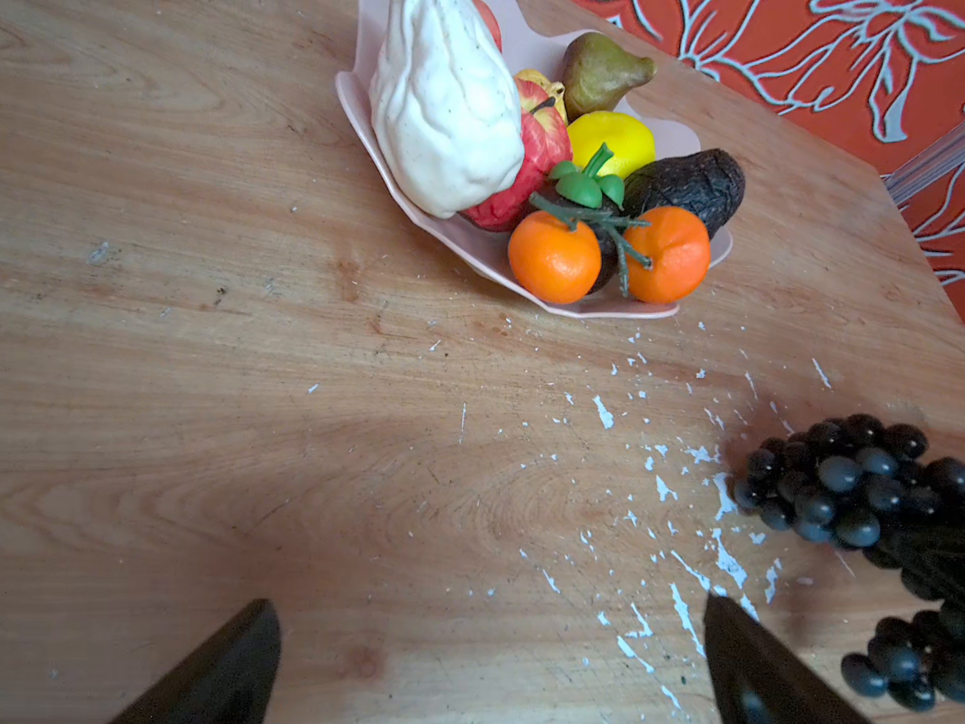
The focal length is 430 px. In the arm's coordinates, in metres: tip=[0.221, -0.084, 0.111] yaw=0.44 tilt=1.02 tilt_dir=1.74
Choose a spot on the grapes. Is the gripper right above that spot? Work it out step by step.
Grapes: pixel (851, 481)
Going straight down, the gripper lands at: (388, 622)
Gap right in the image ≈ 0.227 m
Gap up in the image ≈ 0.061 m
Image right, in the arm's axes = (cos(yaw), sin(yaw)) = (cos(0.44), sin(0.44)) = (0.905, 0.426)
Image up, in the arm's axes = (-sin(yaw), cos(yaw)) = (-0.426, 0.905)
Move = gap right × image right + gap up × image up = 0.227 × (0.905, 0.426) + 0.061 × (-0.426, 0.905) = (0.179, 0.152) m
New position = tip + move = (0.221, -0.084) + (0.179, 0.152) = (0.400, 0.068) m
Length of the move = √(0.179² + 0.152²) = 0.235 m
Lined up (within 0.02 m)? 0.235 ≥ 0.02, so no
